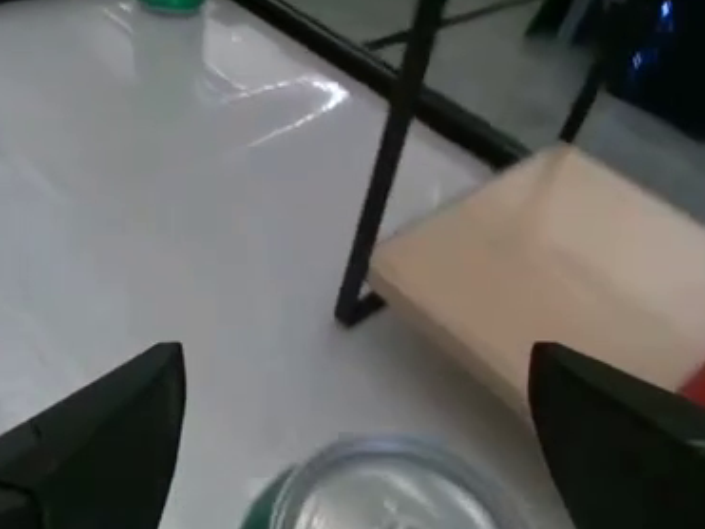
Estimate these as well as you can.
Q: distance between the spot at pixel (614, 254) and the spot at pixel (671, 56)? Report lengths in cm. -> around 255.0 centimetres
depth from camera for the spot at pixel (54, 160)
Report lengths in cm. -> around 36.6 centimetres
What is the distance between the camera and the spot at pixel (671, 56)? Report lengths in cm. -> around 249.1 centimetres
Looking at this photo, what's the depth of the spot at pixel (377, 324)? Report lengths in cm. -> around 32.9 centimetres
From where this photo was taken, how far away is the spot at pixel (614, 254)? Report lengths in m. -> around 0.337 metres
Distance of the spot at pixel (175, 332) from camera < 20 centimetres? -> no
